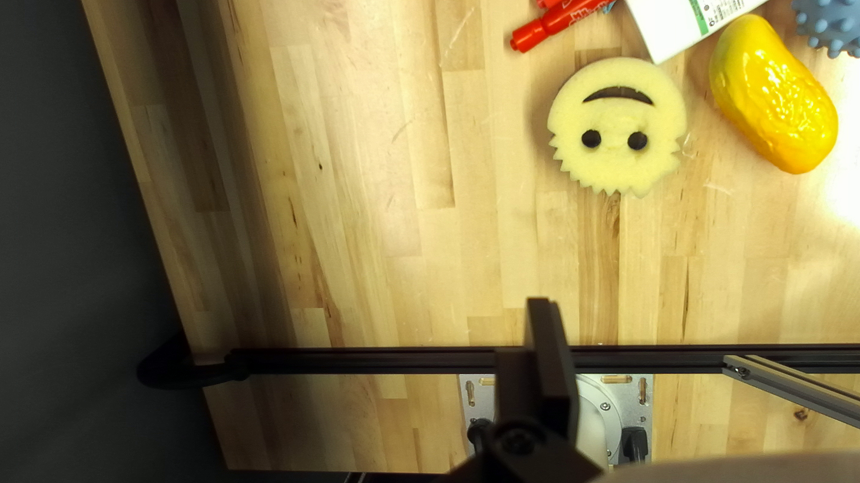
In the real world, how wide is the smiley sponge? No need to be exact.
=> 4 inches.
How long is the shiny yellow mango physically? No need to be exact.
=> 4 inches.
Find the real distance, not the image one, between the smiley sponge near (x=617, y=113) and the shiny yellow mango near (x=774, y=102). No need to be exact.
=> 4 inches.
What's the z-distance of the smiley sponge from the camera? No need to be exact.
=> 18 inches.
